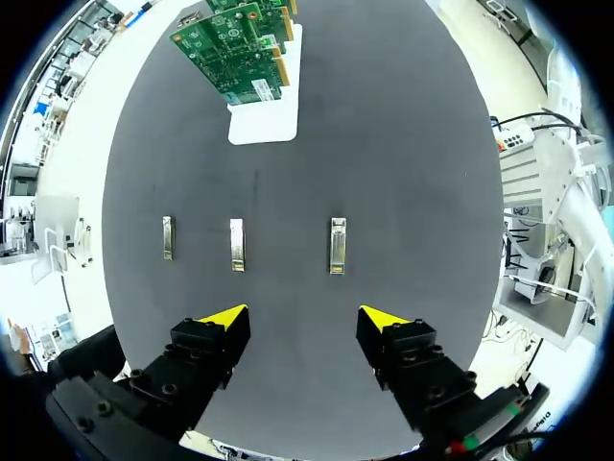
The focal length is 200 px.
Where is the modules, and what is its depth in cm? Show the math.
Position in the image: (237, 243)
Opposite edges: (236, 219), (238, 271)
Span in pixels = √((238 - 236)² + (271 - 219)²) = 52 px
True span ≈ 5.7 cm
Depth = focal length × true span / span in pixels = 200 × 5.7 / 52 = 21.9 cm
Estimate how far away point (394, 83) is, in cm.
19.1
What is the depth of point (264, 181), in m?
0.21
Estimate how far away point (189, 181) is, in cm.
21.8
